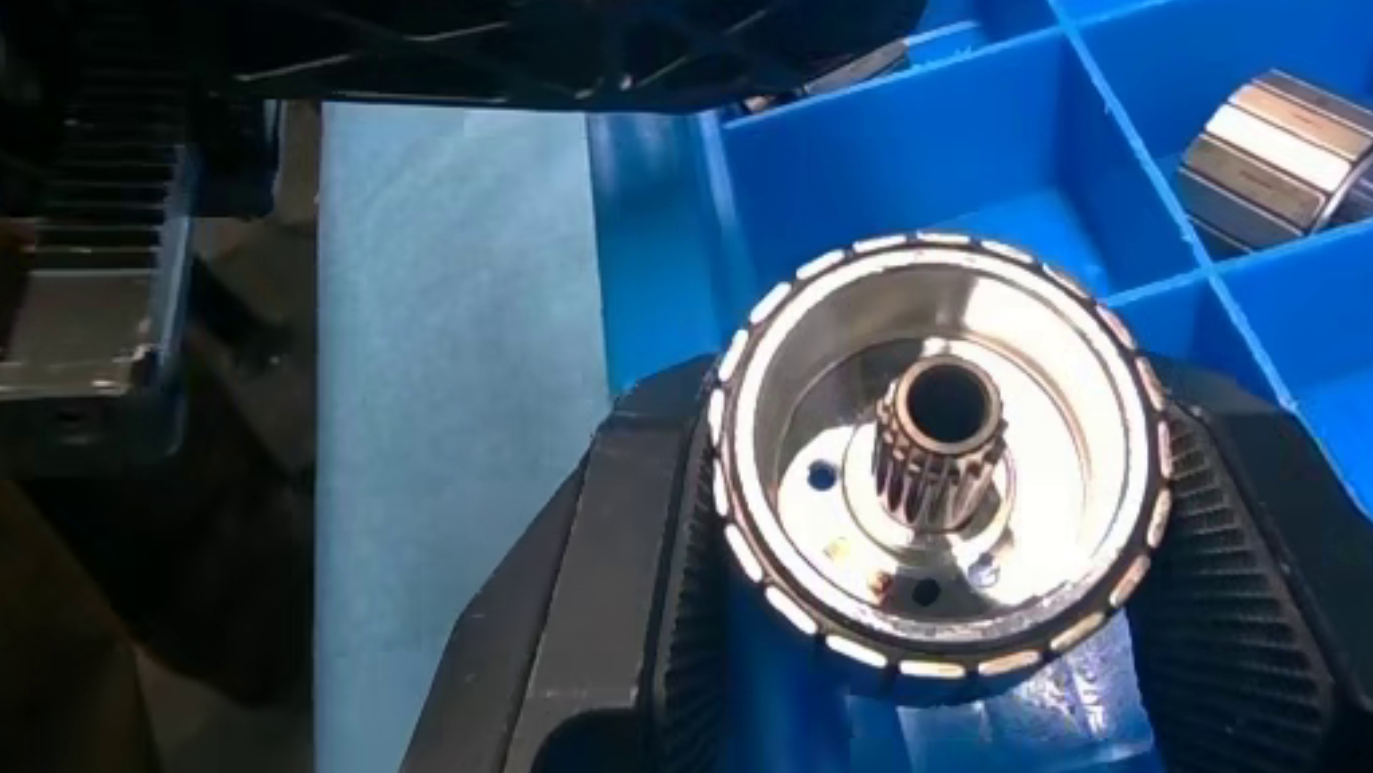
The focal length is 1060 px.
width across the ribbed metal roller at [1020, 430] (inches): 1.4
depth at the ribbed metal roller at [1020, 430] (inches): 3.3
